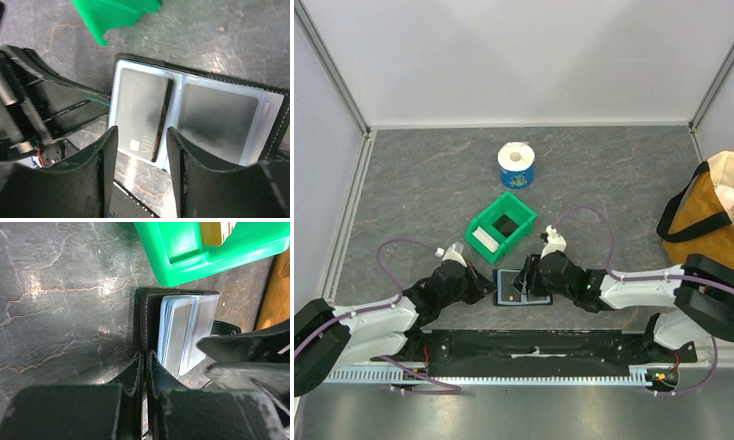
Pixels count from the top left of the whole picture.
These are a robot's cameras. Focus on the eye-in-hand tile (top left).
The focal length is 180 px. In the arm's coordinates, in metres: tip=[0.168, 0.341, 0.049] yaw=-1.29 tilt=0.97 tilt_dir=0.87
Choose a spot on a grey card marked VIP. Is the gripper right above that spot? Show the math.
Grey card marked VIP: pixel (140, 113)
Where the gripper would land: (158, 125)
Offset right in the image ≈ -0.018 m
Offset up in the image ≈ 0.009 m
Image right, in the arm's axes = (cos(yaw), sin(yaw)) = (cos(-1.29), sin(-1.29)) = (0.277, -0.961)
Image up, in the arm's axes = (-sin(yaw), cos(yaw)) = (0.961, 0.277)
Move = offset right × image right + offset up × image up = -0.018 × (0.277, -0.961) + 0.009 × (0.961, 0.277) = (0.004, 0.020) m
New position = tip + move = (0.168, 0.341) + (0.004, 0.020) = (0.172, 0.361) m
Distance to move = √(0.004² + 0.020²) = 0.02040 m
Lined up (within 0.02 m)? 0.02040 ≥ 0.02, so no
